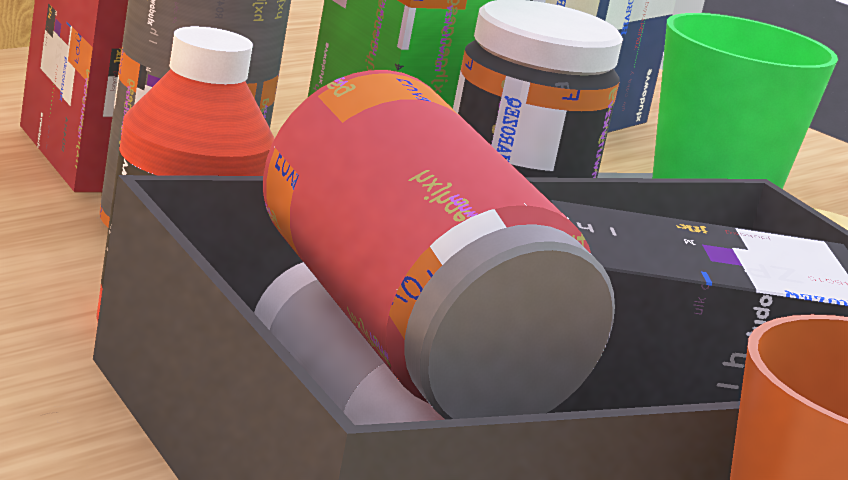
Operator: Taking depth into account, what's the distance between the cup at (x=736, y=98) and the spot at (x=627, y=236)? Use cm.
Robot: roughly 25.7 centimetres
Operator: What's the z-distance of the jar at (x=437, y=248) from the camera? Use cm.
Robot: roughly 60.8 centimetres
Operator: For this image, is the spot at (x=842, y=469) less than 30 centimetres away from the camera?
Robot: no
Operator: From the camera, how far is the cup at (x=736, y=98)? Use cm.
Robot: roughly 98.0 centimetres
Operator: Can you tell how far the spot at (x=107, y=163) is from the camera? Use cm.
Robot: roughly 85.9 centimetres
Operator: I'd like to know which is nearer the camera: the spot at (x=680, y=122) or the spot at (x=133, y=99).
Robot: the spot at (x=133, y=99)
